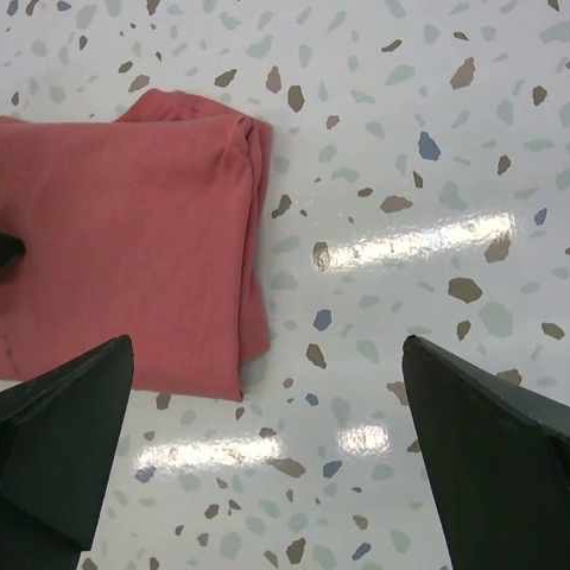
How far must the end effector move forward until its tips are level with the red cloth at (133, 210)? Roughly is fine.
Answer: 20 centimetres
Is the red cloth at (133, 210) leftwards compared to the claw?
Answer: yes
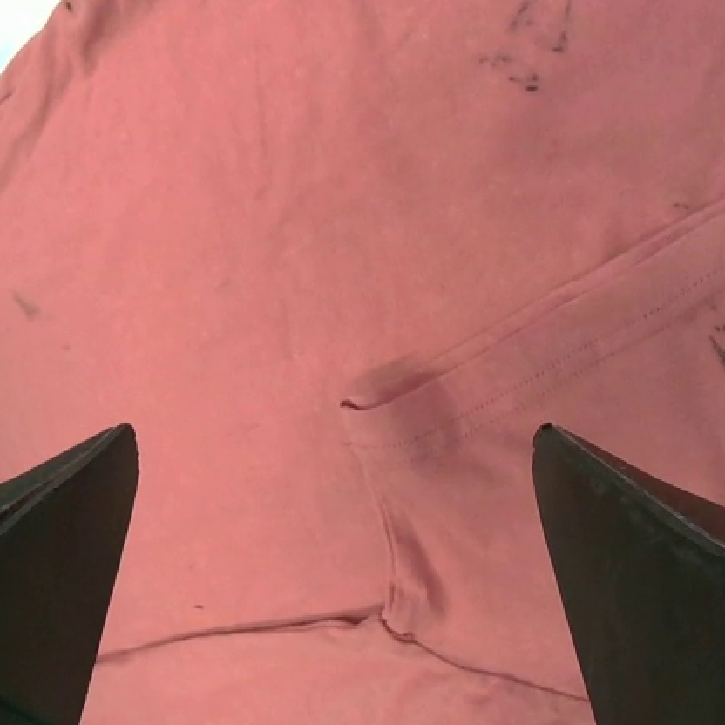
How far must the end effector move forward until its tips are level with the dusty-red cloth t-shirt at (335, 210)? Roughly is fine.
Answer: 12 centimetres
